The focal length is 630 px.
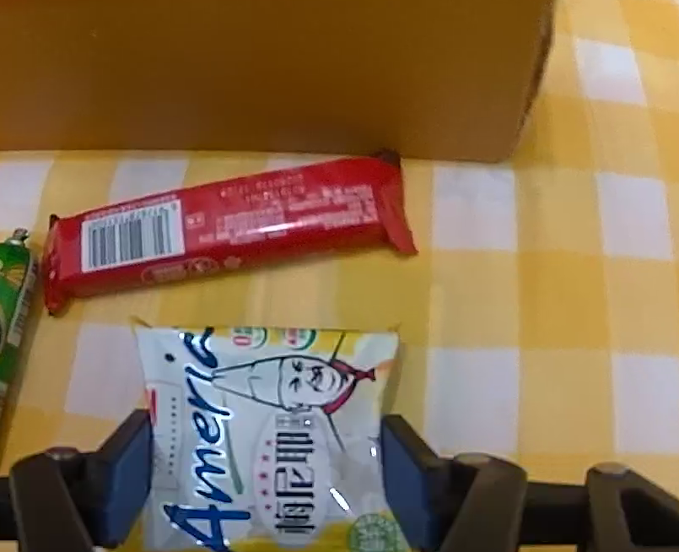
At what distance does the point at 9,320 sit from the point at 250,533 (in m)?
0.111

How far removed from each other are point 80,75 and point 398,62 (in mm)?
98

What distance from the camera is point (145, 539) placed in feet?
0.434

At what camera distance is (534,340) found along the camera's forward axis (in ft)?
0.604

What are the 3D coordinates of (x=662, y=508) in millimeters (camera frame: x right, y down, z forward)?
(47, 33, 78)

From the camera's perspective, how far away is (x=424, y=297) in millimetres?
193

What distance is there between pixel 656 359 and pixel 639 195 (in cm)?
5.7

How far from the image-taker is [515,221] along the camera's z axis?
19.9 centimetres

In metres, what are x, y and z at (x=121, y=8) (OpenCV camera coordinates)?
(-0.057, -0.073, 0.152)

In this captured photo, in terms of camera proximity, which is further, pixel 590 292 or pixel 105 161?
pixel 105 161

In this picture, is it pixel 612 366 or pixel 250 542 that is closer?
pixel 250 542

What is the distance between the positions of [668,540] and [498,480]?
0.092ft

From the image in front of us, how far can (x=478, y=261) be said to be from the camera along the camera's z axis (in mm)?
196

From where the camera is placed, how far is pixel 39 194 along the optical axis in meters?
0.218

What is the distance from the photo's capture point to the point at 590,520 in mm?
78

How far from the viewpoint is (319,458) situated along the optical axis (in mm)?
136

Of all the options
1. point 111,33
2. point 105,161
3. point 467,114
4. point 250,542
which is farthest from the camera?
point 105,161

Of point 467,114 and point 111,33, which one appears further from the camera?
point 467,114

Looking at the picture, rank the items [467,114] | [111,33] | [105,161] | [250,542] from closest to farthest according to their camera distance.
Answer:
[250,542], [111,33], [467,114], [105,161]

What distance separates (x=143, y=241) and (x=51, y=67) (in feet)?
0.209

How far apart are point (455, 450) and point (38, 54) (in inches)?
6.76

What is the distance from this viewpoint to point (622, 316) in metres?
0.185

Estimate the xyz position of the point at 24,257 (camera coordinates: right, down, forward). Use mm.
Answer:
(-105, -7, 193)
